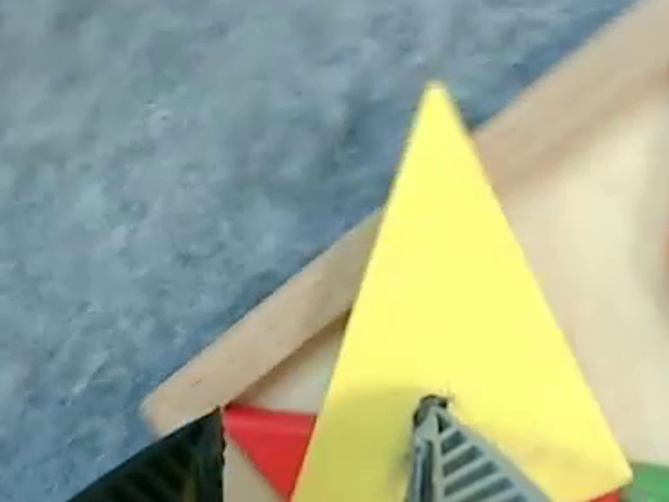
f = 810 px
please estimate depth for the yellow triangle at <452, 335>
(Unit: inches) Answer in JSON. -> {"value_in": 5.0}
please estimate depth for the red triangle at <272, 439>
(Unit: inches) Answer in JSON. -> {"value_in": 5.4}
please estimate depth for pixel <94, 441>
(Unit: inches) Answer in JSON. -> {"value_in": 5.9}
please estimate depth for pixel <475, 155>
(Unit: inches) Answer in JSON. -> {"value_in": 5.2}
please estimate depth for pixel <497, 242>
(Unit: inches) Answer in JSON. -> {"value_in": 5.0}
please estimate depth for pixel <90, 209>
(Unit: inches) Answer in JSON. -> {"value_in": 5.6}
